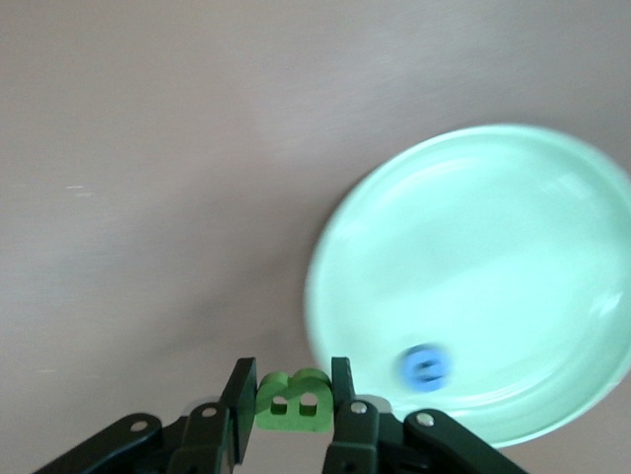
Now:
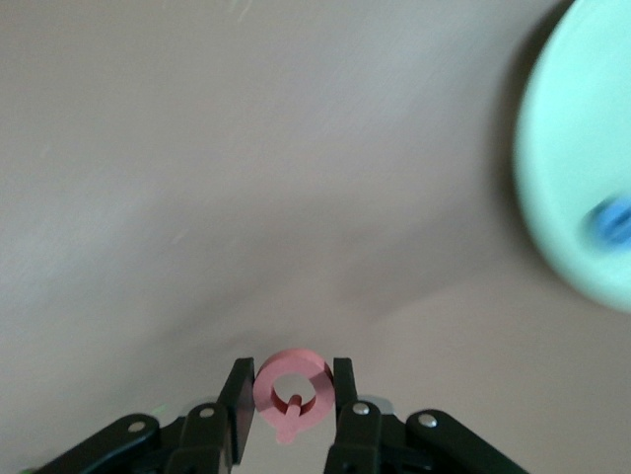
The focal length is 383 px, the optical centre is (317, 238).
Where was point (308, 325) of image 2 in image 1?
hidden
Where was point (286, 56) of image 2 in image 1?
[125, 227]
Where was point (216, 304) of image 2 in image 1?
[88, 423]
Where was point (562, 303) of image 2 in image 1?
hidden
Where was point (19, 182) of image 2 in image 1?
out of view
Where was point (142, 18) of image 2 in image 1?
[1, 198]
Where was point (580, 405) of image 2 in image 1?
out of view
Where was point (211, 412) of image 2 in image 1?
on the gripper
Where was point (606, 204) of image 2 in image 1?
[419, 348]
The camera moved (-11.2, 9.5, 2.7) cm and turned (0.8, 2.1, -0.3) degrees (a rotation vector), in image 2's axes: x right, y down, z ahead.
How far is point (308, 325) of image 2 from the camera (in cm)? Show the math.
Match in image 1: hidden, so can't triangulate
Depth by eye ≈ 23.8 cm
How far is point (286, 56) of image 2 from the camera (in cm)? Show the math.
Match in image 1: (125, 227)
Lens distortion: small
Corrected for the turn = (125, 227) rotated by (-0.8, -2.1, 0.3) degrees = (107, 231)
Shift in x = 107 - 286 = -179 px
Pixels from centre = 107 - 317 = -210 px
Depth = (focal length · move right - pixels from centre · move ahead) / shift = (383 · (-11.2) - (-210) · 2.7) / (-179) = (-4289.6 - (-567)) / (-179) = -3722.6 / (-179) = 20.8 cm
